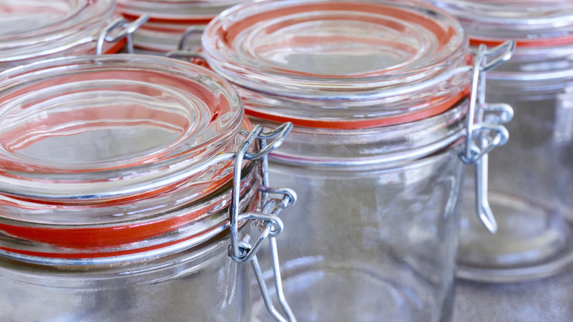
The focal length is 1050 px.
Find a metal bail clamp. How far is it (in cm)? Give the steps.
Location: (485, 124)
Opposite edges: (483, 224), (489, 49)
Size in pixels = √((489 − 483)² + (224 − 49)²) = 175 px
True size ≈ 6.0 cm
Distance = focal length × true size / size in pixels = 1050 × 6.0 / 175 = 36.0 cm
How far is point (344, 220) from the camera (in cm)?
35.7
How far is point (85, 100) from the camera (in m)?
0.32
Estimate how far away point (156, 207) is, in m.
0.28
